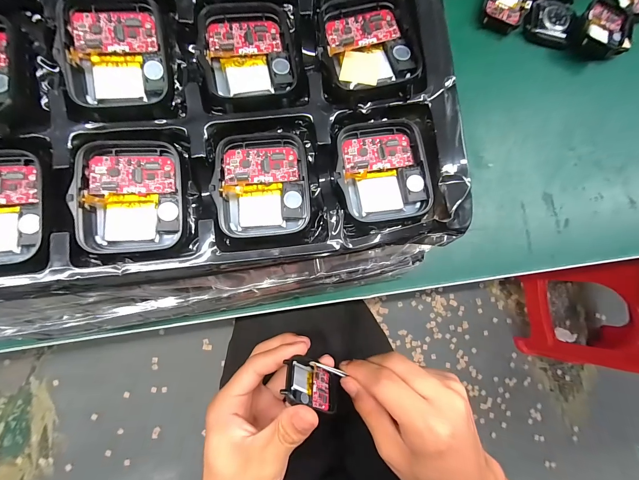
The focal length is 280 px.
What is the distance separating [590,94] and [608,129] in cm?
3.7

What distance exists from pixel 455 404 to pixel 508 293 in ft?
3.359

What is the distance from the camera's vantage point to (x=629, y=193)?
243 mm

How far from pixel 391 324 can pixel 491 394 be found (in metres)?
0.426

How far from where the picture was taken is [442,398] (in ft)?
0.627

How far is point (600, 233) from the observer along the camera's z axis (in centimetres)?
23.7

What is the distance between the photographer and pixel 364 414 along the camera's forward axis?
214 mm

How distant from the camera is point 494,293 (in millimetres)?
1001

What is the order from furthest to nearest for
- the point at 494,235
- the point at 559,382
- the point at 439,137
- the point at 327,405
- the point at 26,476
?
1. the point at 559,382
2. the point at 26,476
3. the point at 494,235
4. the point at 327,405
5. the point at 439,137

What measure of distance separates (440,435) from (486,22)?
334 millimetres

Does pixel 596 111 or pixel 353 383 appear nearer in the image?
pixel 353 383

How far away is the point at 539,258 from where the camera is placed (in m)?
0.231

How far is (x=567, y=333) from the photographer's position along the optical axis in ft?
3.338

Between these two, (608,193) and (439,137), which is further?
(608,193)

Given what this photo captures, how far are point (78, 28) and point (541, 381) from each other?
1386 mm

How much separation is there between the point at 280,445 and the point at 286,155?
0.187m

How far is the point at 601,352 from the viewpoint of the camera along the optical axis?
81.4cm

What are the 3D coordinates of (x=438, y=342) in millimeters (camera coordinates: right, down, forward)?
(406, 350, 951)

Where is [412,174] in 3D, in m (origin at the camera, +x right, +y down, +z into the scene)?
(0.039, -0.028, 0.118)

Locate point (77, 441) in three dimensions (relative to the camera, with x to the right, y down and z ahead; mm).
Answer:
(-693, 578, 797)

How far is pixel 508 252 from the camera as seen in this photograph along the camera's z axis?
0.754 ft

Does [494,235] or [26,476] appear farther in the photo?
[26,476]

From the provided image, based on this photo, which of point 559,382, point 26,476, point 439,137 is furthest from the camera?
point 559,382
